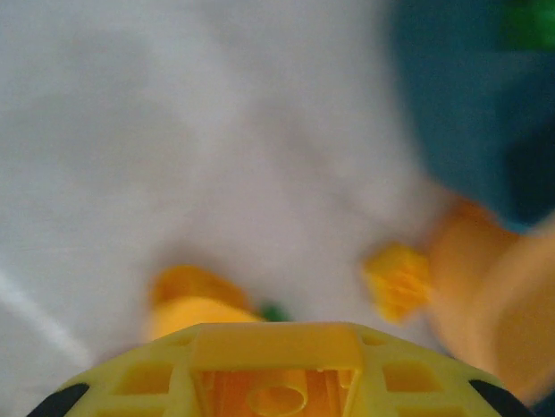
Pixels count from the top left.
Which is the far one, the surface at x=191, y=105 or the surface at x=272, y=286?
surface at x=272, y=286
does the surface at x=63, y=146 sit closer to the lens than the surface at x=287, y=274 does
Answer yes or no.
Yes
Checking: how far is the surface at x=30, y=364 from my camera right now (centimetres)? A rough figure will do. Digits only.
17
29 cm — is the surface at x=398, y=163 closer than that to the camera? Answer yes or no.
Yes
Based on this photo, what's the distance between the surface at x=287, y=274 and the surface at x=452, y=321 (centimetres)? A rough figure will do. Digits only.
12
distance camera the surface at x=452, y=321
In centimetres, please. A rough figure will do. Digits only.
24
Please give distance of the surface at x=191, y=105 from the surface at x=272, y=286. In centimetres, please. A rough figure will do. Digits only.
12
